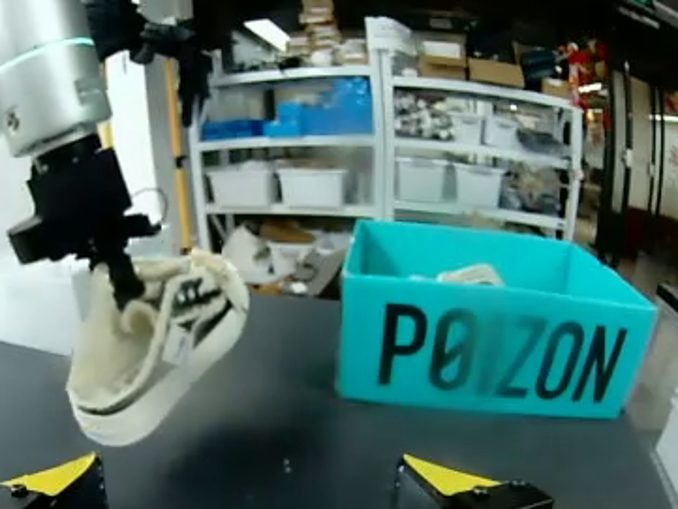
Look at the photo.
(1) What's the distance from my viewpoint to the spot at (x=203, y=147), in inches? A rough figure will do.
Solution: The spot at (x=203, y=147) sits about 96 inches away.
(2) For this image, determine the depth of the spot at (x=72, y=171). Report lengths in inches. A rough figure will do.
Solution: It's about 10 inches away.
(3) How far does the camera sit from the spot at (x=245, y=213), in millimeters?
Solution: I'd say 2519 millimeters.
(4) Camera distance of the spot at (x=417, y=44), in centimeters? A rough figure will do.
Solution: Roughly 217 centimeters from the viewpoint.
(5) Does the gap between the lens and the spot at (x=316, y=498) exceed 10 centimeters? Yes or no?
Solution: yes
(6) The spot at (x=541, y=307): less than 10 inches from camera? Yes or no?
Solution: no
